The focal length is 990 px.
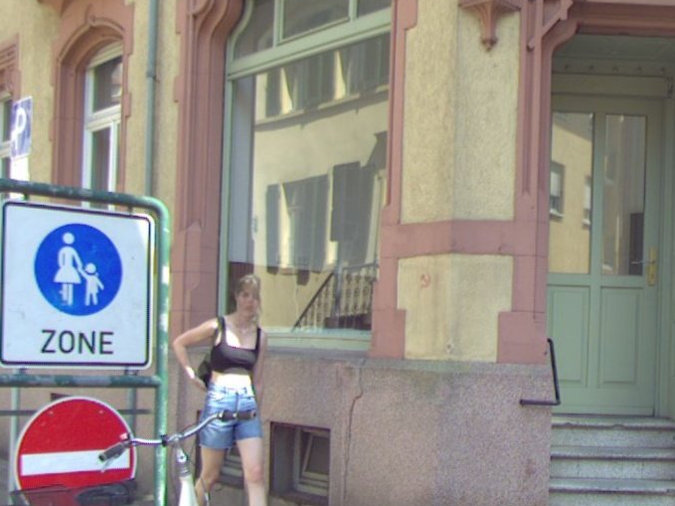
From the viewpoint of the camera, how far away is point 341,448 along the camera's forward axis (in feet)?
21.1

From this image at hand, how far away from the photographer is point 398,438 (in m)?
5.96

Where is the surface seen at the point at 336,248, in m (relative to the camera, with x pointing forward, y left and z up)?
(9.60, -0.01, 0.04)

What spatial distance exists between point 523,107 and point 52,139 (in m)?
6.14

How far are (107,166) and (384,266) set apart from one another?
486 centimetres

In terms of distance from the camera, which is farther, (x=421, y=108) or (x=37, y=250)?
(x=421, y=108)

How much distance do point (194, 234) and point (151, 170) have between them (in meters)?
0.80

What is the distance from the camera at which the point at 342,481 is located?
6.40m

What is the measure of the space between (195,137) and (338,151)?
5.57 feet

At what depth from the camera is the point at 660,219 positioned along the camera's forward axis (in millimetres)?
6862

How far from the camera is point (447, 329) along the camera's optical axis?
5862mm

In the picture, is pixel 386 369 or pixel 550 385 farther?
pixel 386 369

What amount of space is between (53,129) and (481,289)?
243 inches

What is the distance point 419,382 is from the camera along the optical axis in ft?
19.2

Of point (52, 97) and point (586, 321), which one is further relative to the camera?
point (52, 97)

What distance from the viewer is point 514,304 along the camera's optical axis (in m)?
5.86

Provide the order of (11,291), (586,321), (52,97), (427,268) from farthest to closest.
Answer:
(52,97) > (586,321) > (427,268) > (11,291)

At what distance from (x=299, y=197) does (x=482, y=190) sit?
3.55 metres

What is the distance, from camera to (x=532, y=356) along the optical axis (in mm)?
5814

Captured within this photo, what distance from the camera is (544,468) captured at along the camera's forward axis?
222 inches

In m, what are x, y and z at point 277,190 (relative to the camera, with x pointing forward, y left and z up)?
(9.08, 0.52, 0.54)

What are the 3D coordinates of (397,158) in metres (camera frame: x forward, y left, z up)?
(6.30, -0.39, 0.57)

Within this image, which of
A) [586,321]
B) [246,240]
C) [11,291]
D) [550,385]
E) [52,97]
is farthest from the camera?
[52,97]
